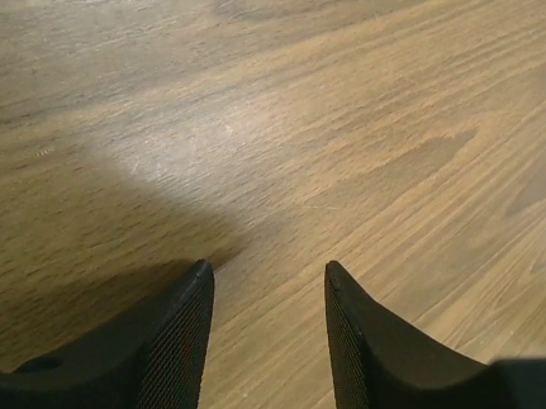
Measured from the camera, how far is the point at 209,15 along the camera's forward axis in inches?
5.16

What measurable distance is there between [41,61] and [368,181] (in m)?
0.122

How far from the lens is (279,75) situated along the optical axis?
0.494ft

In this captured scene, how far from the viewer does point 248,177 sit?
154mm

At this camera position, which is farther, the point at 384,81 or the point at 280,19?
the point at 384,81

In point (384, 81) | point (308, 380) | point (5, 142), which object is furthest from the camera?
point (308, 380)

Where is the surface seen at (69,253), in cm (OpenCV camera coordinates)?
(-5.1, 1.2, 12.5)

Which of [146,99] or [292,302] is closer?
[146,99]

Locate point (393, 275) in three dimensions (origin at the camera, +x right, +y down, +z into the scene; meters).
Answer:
(0.054, 0.032, 0.221)

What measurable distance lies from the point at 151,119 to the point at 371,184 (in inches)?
3.81

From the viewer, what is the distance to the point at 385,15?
17.3cm

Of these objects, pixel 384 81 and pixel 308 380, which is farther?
pixel 308 380

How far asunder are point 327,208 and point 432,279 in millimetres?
95

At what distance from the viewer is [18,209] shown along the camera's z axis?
0.114 metres

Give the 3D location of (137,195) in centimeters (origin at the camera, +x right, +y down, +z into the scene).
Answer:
(-3.6, -0.2, 13.2)

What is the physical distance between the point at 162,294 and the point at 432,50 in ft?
0.476

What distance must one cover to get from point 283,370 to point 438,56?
140mm

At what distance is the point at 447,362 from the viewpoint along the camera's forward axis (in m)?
0.074

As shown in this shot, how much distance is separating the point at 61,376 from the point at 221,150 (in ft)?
0.291

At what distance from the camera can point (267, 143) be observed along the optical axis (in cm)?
15.5

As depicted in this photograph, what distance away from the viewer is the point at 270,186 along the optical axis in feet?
0.527

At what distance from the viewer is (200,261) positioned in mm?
146

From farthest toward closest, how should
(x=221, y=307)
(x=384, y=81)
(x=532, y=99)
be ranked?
(x=532, y=99) > (x=384, y=81) > (x=221, y=307)
